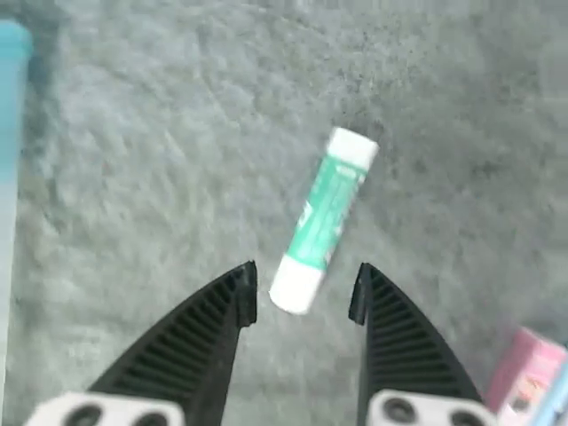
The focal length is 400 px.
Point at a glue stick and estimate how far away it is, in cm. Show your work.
Location: (324, 217)
Edges: (283, 309), (357, 134)
Span in pixels = √((357 − 283)² + (309 − 134)²) = 190 px
Physical span ≈ 9.2 cm
Depth = focal length × physical span ÷ span in pixels = 400 × 9.2 ÷ 190 = 19.4 cm
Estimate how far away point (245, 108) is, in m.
0.185
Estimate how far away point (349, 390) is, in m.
0.207
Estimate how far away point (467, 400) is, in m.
0.078
